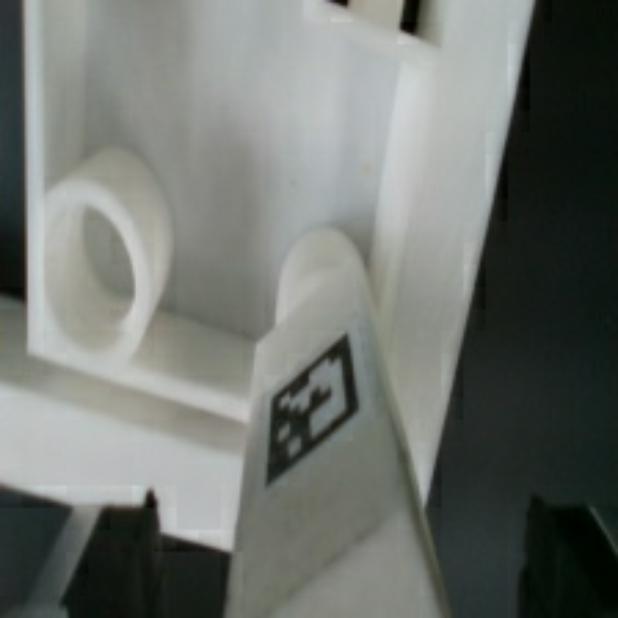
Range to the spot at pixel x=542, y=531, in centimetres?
7.9 cm

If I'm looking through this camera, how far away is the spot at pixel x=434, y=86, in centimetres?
11.5 cm

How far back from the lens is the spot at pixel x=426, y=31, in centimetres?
12.8 cm

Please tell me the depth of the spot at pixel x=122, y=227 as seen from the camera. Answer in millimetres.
120 mm

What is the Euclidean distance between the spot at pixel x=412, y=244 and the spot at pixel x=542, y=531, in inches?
2.2 in

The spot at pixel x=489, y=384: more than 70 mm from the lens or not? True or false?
true

